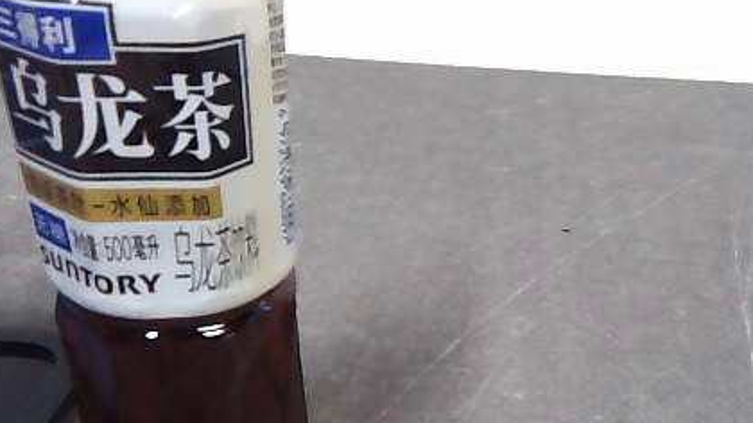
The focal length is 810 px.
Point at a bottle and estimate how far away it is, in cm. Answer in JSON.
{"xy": [135, 22], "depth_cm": 15.0}
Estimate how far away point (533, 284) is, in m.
0.40
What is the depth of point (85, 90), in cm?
15.5
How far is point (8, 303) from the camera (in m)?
0.36
